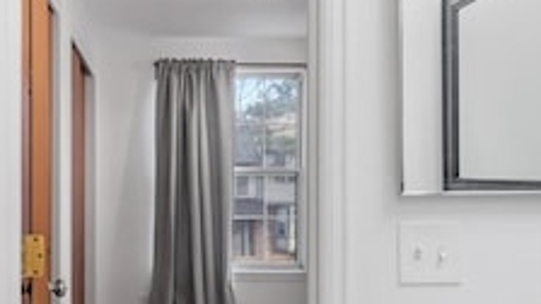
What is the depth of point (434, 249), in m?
1.709
